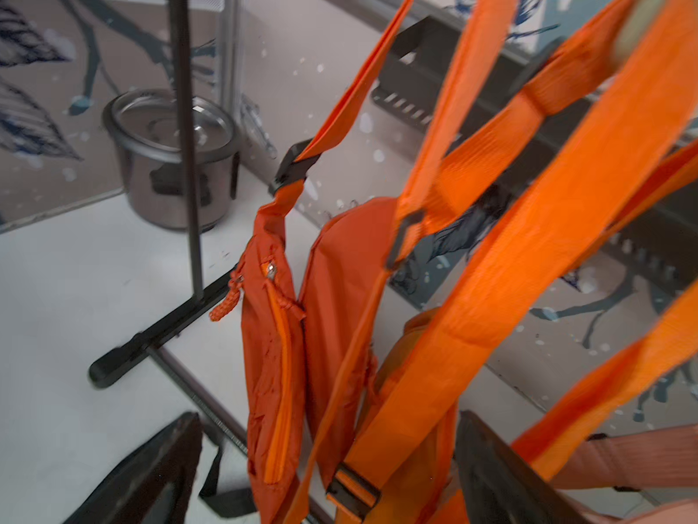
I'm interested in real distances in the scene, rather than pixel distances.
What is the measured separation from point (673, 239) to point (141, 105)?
0.699m

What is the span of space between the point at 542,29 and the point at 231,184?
51.8cm

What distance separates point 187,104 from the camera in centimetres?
25.4

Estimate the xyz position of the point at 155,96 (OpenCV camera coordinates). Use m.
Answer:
(-0.340, -0.270, 0.486)

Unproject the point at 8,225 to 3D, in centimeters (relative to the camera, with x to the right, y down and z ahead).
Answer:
(-61.4, -6.1, 48.2)

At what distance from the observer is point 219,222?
59.7 centimetres

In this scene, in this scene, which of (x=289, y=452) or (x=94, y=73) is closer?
(x=289, y=452)

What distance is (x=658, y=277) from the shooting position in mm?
314

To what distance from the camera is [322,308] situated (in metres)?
0.277

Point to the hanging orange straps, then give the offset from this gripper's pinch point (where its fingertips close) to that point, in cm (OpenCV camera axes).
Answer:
(546,235), offset (8.6, -6.0, 2.9)

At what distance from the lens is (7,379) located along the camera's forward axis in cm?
32.4

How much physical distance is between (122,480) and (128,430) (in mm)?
382

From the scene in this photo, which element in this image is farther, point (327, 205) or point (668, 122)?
point (327, 205)

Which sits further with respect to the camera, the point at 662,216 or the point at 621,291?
the point at 621,291

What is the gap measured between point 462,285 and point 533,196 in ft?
0.148

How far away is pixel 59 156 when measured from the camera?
489mm

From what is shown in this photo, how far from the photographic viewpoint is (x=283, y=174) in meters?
0.237

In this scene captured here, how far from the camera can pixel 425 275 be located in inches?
25.32
